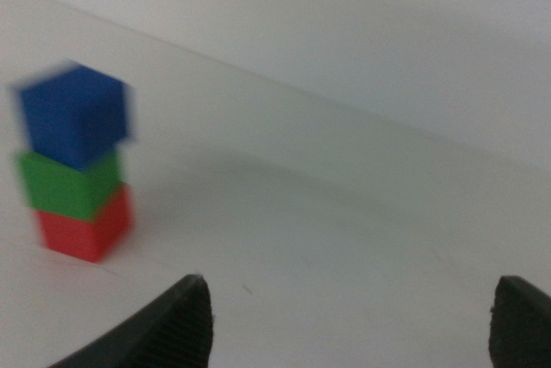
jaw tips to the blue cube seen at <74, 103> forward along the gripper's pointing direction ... 201 mm
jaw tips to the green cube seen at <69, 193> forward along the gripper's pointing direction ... 212 mm
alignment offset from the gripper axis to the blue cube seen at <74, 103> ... 173 mm left, 13 mm up
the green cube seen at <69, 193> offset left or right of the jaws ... 194 mm left
